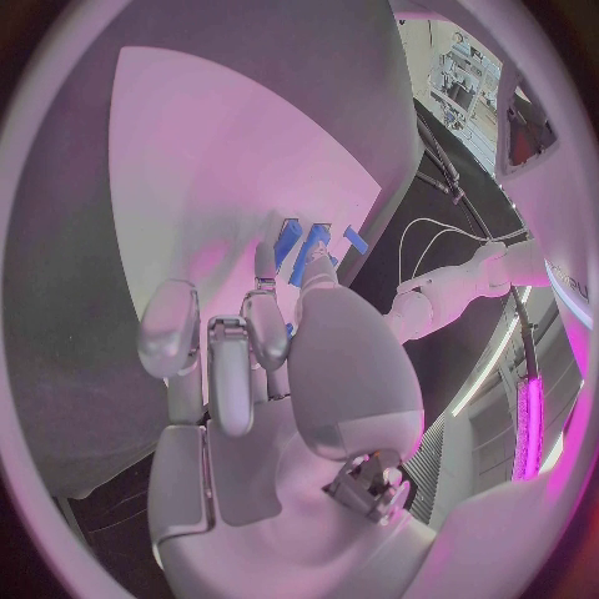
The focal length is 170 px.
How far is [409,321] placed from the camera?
30.2cm

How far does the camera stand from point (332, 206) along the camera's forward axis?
7.66 inches

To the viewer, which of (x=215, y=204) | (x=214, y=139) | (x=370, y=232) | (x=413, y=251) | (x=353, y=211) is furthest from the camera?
(x=413, y=251)

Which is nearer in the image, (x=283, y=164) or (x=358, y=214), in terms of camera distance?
(x=283, y=164)

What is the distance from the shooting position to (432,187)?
484 mm

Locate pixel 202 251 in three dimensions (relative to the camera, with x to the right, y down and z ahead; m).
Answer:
(-0.063, -0.026, 0.105)

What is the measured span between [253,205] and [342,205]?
0.146 m

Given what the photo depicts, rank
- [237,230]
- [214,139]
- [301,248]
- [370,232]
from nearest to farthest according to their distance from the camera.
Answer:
[214,139], [237,230], [301,248], [370,232]

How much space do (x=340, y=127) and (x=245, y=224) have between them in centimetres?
11.4

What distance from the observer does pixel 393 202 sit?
1.529 ft

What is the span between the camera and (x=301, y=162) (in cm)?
11.9

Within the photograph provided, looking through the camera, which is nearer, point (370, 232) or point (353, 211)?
point (353, 211)

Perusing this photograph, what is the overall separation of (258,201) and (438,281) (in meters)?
0.394

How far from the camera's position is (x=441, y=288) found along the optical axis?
0.941ft

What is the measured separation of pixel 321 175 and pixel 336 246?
0.486 feet

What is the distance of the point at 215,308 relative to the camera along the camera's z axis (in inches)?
5.91

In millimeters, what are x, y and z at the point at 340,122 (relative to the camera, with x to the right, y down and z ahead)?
(42, -128, 118)

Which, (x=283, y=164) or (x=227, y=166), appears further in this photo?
(x=283, y=164)

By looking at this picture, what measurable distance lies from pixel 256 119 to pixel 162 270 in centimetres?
9.3

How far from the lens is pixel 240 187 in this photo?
0.097m

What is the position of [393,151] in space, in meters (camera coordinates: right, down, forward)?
(0.182, -0.215, 0.230)

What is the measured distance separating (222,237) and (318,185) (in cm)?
10.2

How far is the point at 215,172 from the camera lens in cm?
7.9
